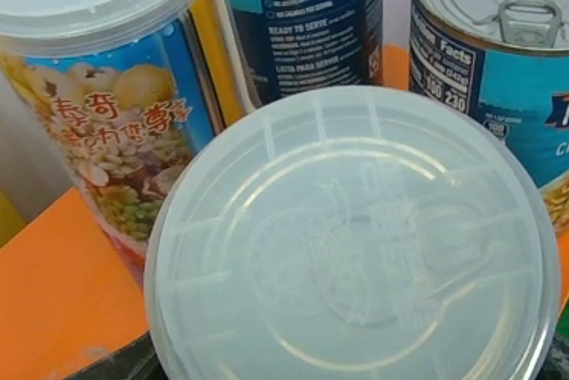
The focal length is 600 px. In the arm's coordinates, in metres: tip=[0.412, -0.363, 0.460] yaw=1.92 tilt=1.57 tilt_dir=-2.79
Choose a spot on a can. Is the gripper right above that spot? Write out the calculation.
Can: at (536, 9)
Spot straight below the gripper: (350, 300)
Offset right in the picture ≈ 0.062 m
Offset up in the picture ≈ 0.101 m
Picture right, in the arm's axes = (cos(yaw), sin(yaw)) = (cos(1.92), sin(1.92)) = (-0.342, 0.940)
Picture up, in the arm's axes = (-sin(yaw), cos(yaw)) = (-0.940, -0.342)
Move = offset right × picture right + offset up × picture up = 0.062 × (-0.342, 0.940) + 0.101 × (-0.940, -0.342) = (-0.116, 0.024) m
Target = tip + move = (0.412, -0.363) + (-0.116, 0.024) = (0.296, -0.339) m
Distance to move = √((-0.116)² + 0.024²) = 0.118 m
Lined up (within 0.02 m)? 0.118 ≥ 0.02, so no
